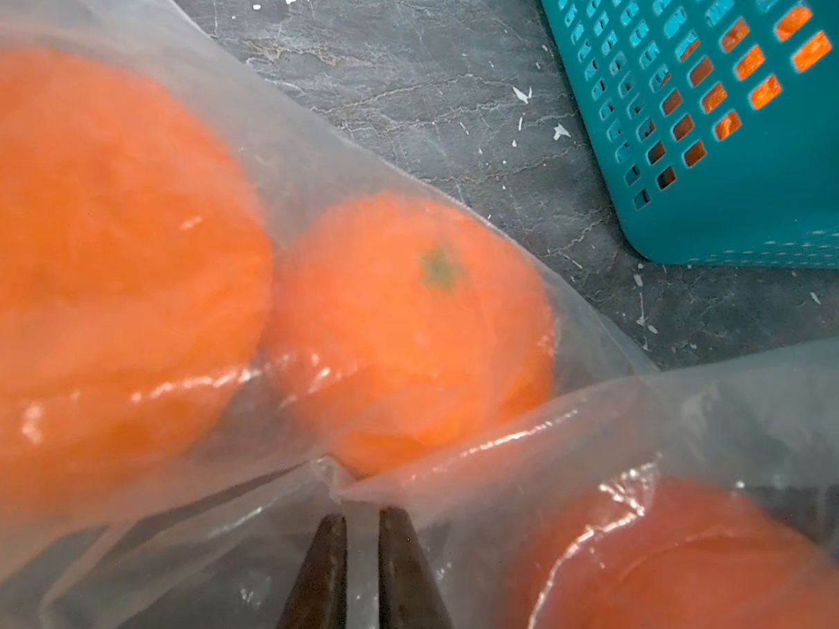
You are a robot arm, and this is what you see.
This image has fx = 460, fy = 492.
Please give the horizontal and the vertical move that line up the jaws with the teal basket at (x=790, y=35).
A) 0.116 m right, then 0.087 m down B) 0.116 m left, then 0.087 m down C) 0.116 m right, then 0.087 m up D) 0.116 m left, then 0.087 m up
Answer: C)
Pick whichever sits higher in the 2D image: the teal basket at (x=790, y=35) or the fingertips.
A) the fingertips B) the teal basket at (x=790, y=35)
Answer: B)
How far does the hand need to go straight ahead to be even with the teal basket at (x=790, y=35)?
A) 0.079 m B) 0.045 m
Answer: A)
